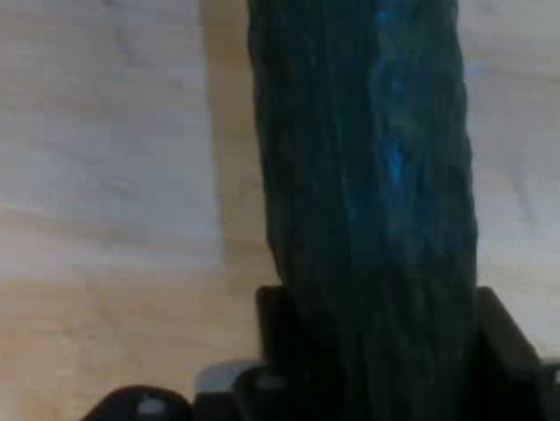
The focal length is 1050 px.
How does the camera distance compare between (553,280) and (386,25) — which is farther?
(553,280)

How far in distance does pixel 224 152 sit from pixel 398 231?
0.355 ft

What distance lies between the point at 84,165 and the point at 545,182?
0.363ft

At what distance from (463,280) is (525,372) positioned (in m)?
0.017

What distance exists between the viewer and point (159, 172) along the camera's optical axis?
0.836ft

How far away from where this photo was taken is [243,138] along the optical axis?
0.257 metres

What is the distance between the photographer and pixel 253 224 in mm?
254

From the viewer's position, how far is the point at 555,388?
139 mm

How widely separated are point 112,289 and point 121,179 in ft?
0.088

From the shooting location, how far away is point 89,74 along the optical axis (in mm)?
258

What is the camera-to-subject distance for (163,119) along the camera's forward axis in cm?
25.7

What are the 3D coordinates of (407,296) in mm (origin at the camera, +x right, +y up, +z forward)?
(18, -12, 155)

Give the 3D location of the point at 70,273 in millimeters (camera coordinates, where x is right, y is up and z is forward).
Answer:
(-50, -15, 250)

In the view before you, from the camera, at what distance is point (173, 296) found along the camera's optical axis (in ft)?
0.821

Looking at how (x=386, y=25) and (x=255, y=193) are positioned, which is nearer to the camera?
(x=386, y=25)

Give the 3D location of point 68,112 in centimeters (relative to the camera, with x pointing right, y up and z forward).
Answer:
(-5.2, 2.4, 25.6)

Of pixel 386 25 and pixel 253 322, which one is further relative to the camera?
pixel 253 322

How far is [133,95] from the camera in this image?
258 millimetres

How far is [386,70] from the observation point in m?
0.152

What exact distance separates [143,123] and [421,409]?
0.124 m

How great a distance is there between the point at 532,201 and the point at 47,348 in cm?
12.0
